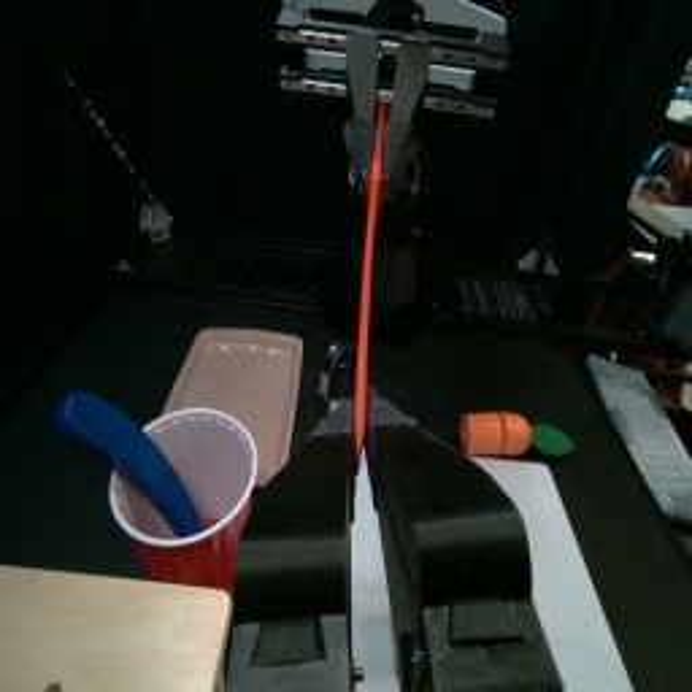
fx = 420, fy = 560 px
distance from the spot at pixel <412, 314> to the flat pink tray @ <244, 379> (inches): 11.5
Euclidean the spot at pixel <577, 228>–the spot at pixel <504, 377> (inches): 14.4
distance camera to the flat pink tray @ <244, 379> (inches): 22.4
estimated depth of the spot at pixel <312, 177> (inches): 33.3
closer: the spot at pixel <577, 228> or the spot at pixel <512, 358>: spot at pixel <512, 358>
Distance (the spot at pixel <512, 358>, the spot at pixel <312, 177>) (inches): 18.4
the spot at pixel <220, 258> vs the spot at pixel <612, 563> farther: spot at pixel <220, 258>
